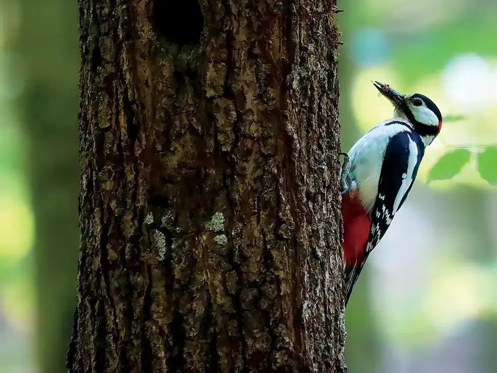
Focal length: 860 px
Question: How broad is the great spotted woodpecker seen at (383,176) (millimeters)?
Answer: ~69 mm

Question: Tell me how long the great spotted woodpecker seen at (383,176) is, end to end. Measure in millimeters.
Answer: ~215 mm

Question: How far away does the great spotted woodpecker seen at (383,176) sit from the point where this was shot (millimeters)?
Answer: ~835 mm

